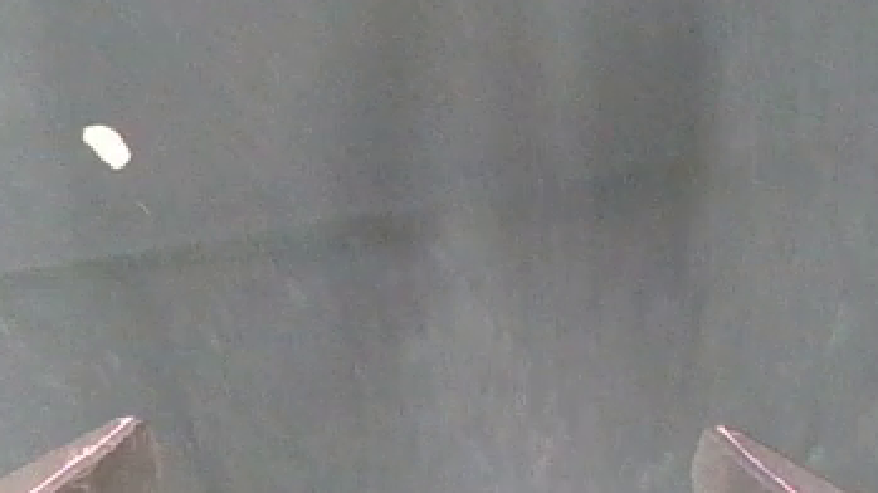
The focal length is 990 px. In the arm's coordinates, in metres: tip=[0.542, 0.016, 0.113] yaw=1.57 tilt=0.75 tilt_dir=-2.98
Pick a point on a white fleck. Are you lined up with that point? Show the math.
White fleck: at (106, 142)
Where the gripper would land if lowered straight down: (481, 348)
Error right in the image ≈ -0.092 m
Error up in the image ≈ 0.049 m
Image right, in the arm's axes = (cos(yaw), sin(yaw)) = (cos(1.57), sin(1.57)) = (0.001, 1.000)
Image up, in the arm's axes = (-sin(yaw), cos(yaw)) = (-1.000, 0.001)
Move = error right × image right + error up × image up = -0.092 × (0.001, 1.000) + 0.049 × (-1.000, 0.001) = (-0.049, -0.092) m
Goal = tip + move = (0.542, 0.016) + (-0.049, -0.092) = (0.493, -0.076) m
Distance to move = √((-0.049)² + (-0.092)²) = 0.104 m
Lined up (within 0.02 m)? 0.104 ≥ 0.02, so no
